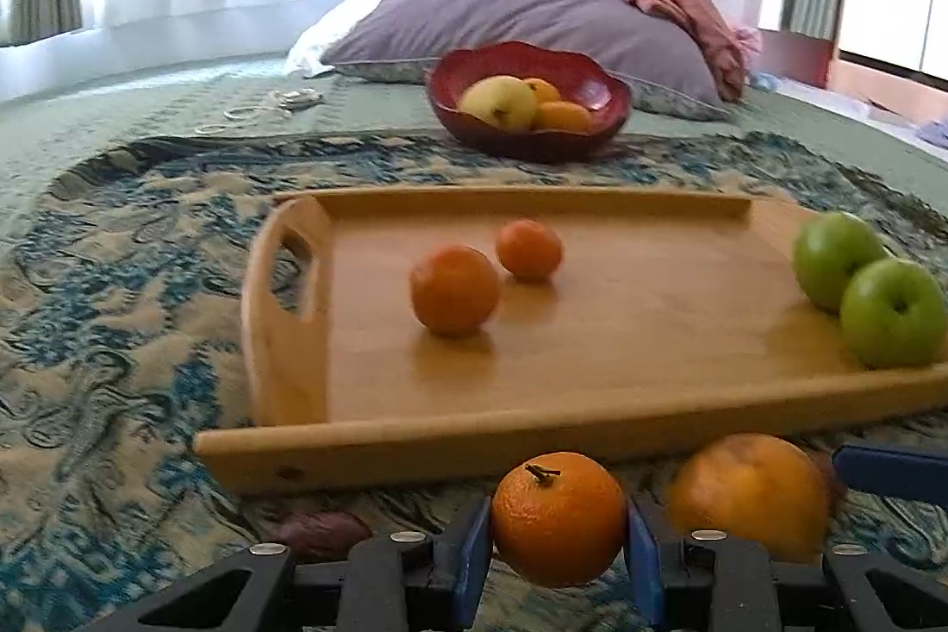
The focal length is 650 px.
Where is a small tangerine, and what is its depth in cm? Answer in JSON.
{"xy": [558, 518], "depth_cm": 13.3}
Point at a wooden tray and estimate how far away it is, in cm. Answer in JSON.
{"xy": [394, 452], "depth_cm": 20.0}
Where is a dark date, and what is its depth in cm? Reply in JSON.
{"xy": [325, 529], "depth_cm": 16.9}
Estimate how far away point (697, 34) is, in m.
1.055
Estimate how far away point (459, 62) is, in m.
0.663
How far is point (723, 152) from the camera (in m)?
0.708
